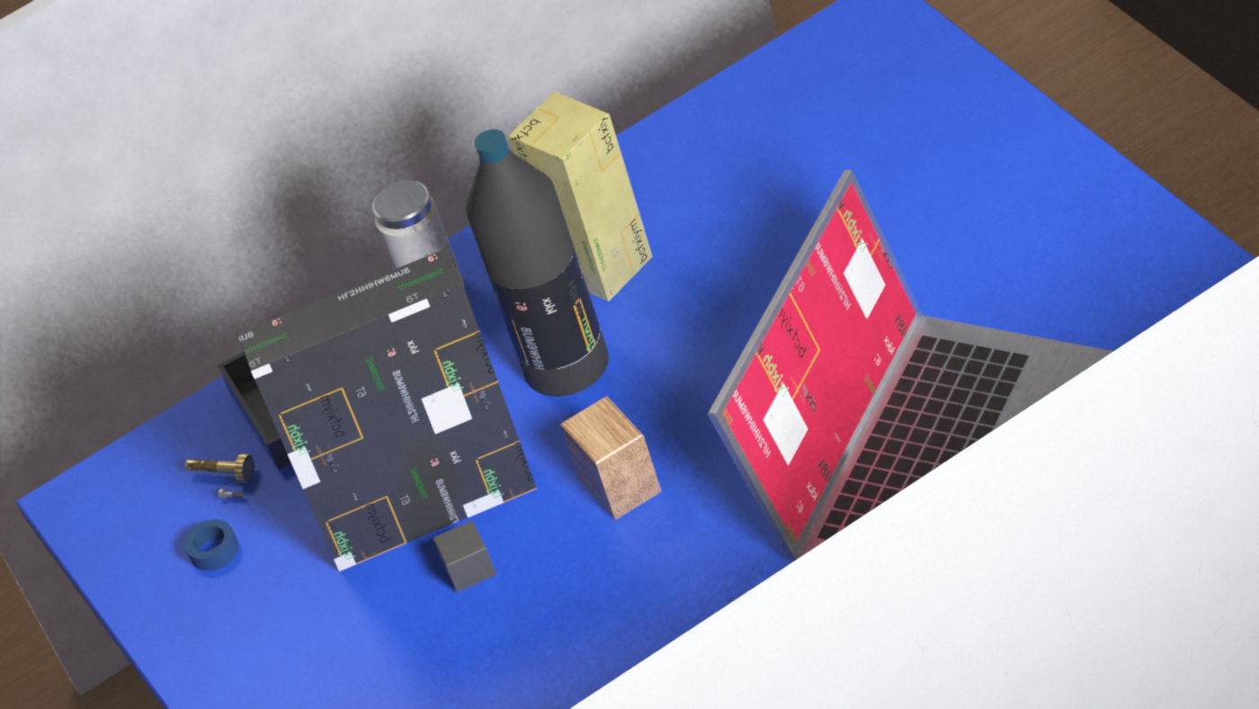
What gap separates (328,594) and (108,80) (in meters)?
0.700

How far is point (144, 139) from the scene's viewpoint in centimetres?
367.6

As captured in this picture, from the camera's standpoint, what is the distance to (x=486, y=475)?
3.228 metres

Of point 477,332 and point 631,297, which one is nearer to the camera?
point 477,332

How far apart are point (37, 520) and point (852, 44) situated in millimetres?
997

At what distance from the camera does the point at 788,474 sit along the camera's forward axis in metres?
3.103

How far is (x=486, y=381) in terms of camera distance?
3.148 meters

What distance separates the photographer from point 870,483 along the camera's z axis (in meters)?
3.158

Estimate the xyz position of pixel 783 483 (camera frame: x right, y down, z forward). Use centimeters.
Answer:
(14.2, 11.9, 309.7)

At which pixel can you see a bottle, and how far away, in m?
(534, 271), 3.217 m

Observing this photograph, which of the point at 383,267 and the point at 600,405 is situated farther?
the point at 383,267

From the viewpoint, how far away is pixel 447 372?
3125 millimetres

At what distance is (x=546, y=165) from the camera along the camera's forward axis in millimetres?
3305

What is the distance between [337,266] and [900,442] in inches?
38.37

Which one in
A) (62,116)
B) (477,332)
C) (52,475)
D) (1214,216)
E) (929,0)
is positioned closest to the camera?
(477,332)

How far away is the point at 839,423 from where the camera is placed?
317.3 centimetres

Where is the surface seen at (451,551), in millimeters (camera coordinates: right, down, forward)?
(-168, 186, 3175)

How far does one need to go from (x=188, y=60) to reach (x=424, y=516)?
0.691m
